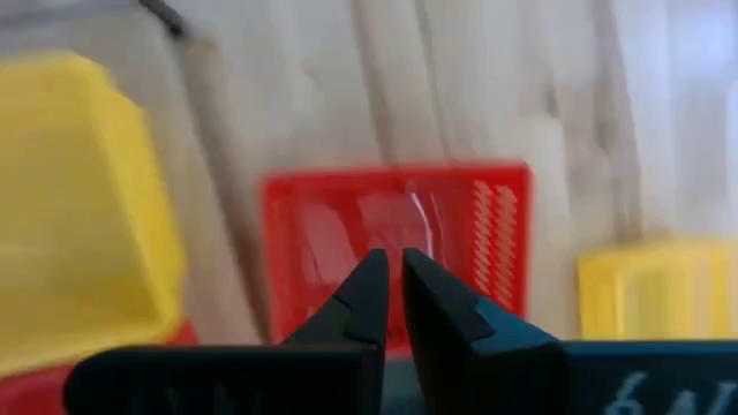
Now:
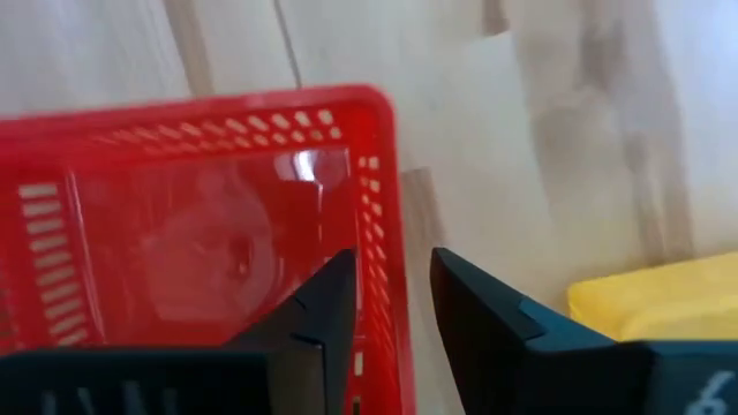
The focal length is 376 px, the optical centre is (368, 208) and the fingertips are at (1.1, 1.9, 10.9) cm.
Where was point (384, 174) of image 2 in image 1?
[520, 206]
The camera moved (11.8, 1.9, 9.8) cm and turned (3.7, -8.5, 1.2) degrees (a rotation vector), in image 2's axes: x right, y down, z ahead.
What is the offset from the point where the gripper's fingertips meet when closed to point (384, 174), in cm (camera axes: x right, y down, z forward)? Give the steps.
Match in image 1: (520, 206)
Lens distortion: small
With the camera's turn undone = (520, 206) rotated by (-3.7, 8.5, -1.2) degrees = (590, 227)
Disparity in x = 590 - 384 = 206 px
Pixels from centre = 590 - 368 = 222 px
Depth = (focal length · move right - pixels from centre · move ahead) / disparity = (376 · 11.8 - 222 · 9.8) / 206 = (4436.8 - 2175.6) / 206 = 2261.2 / 206 = 11.0 cm
Right of the camera = (x - centre x) · depth / focal length = (384 - 368) · 11.0 / 376 = 0.5 cm
Down from the camera = (y - centre y) · depth / focal length = (174 - 208) · 11.0 / 376 = -1.0 cm
Offset = (right, down, depth) - fingertips = (0.5, -1.0, 11.0) - (1.1, 1.9, 10.9) = (-0.6, -2.9, 0.1) cm
Would the fingertips close on that exact spot? no
